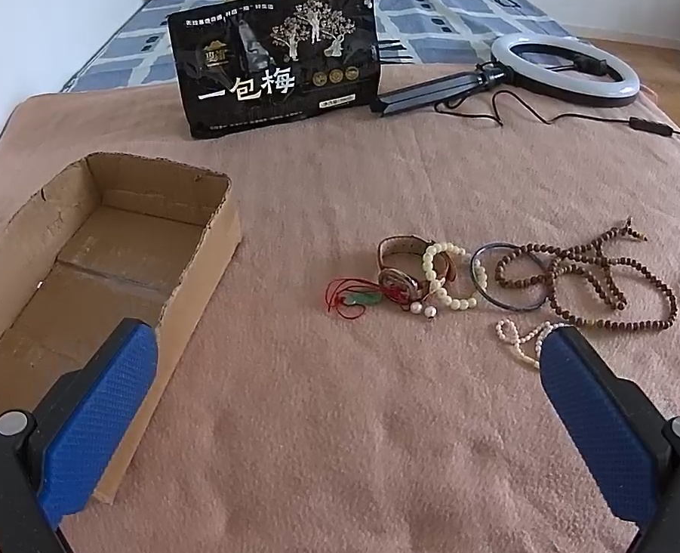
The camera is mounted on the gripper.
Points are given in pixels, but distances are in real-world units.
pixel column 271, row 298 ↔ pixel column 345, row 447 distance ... 131 mm
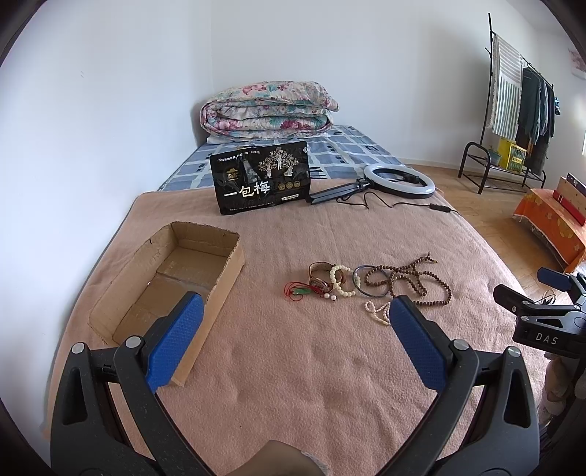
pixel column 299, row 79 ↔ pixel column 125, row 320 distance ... 1663 mm
